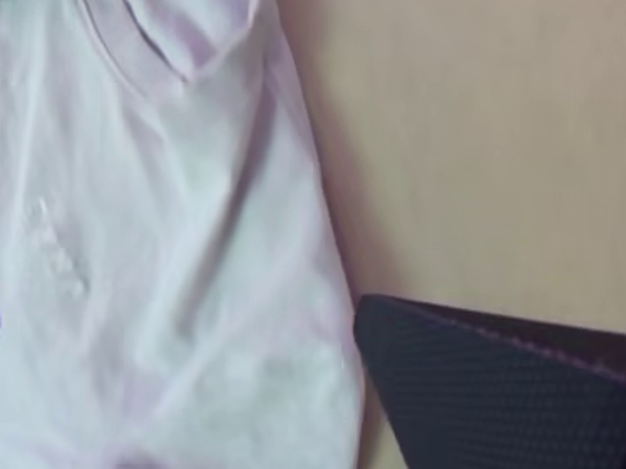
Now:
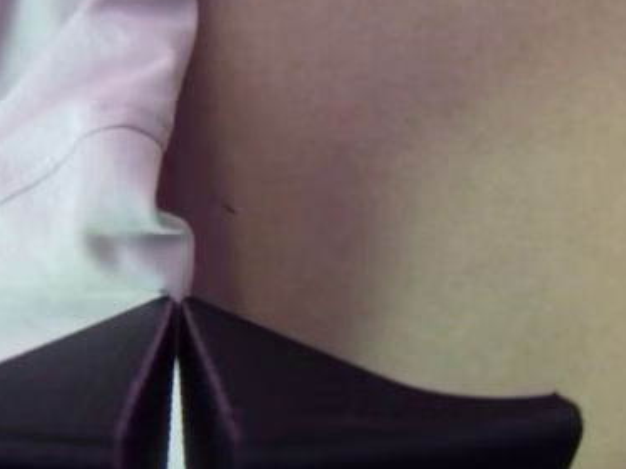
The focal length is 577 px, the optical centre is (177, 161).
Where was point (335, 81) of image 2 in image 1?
[408, 284]
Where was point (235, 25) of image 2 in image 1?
[356, 258]
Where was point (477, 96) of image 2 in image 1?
[480, 286]
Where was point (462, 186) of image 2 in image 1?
hidden
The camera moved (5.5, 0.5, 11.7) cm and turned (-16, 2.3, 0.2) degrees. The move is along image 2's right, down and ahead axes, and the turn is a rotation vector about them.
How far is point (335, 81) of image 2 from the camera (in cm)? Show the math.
Same point in image 1: (408, 284)
Lens distortion: too large to triangulate
Depth ≈ 12.7 cm
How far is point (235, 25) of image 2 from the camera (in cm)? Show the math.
Same point in image 1: (356, 258)
Lens distortion: too large to triangulate
Depth ≈ 13.1 cm
